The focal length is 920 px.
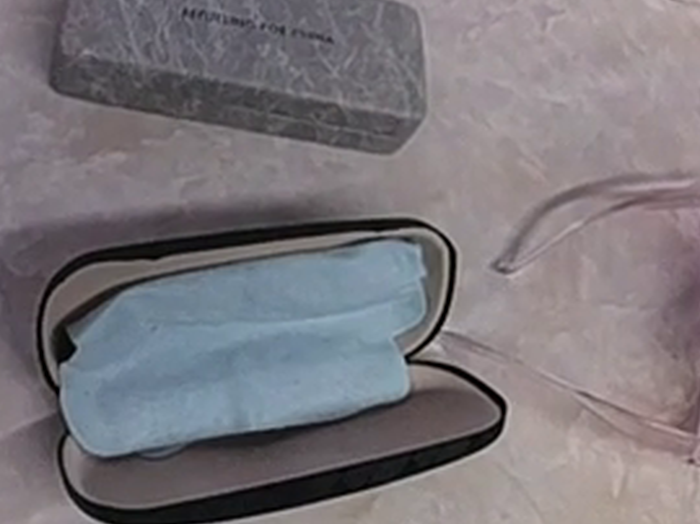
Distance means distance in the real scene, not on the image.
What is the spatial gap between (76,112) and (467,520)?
0.230 m

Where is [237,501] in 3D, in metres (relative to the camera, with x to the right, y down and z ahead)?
(-0.035, 0.075, 0.280)

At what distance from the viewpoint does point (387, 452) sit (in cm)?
30.4

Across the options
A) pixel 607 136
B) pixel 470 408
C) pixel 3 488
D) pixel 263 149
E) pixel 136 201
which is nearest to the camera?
pixel 3 488

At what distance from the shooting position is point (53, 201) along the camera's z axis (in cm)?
34.9

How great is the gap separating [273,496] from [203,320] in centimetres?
7.5

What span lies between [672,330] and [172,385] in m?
0.249

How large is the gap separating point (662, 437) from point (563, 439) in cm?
5.6

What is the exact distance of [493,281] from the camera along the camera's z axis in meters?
0.409

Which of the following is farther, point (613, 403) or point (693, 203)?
point (693, 203)

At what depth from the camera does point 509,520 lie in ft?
1.187

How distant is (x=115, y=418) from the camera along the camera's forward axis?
0.311 meters

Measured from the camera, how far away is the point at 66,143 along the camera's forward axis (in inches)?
14.22

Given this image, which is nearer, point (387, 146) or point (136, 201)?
point (136, 201)

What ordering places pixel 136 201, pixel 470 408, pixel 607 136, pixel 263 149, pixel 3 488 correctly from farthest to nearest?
pixel 607 136
pixel 263 149
pixel 136 201
pixel 470 408
pixel 3 488

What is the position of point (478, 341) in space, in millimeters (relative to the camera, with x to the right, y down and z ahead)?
(55, 35, 393)

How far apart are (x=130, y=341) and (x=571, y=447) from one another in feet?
0.637

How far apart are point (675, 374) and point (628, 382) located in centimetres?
3.0

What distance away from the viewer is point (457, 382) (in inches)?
14.22

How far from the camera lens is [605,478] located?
1.267 ft

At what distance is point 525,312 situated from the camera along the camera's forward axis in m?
0.408

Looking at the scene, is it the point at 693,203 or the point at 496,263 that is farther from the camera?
the point at 693,203

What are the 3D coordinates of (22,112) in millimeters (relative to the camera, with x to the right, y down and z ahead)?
(-136, -59, 359)
